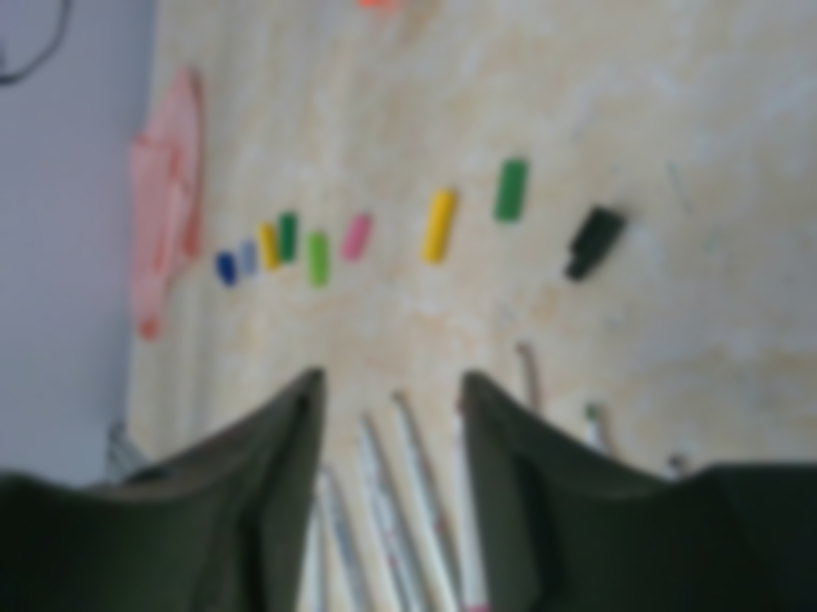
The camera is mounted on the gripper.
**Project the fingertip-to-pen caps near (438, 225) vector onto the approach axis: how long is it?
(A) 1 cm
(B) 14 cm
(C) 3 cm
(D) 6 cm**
(B)

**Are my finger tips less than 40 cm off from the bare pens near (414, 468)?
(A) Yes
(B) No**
(A)

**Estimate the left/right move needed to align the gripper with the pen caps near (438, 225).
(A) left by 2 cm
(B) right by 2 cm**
(B)

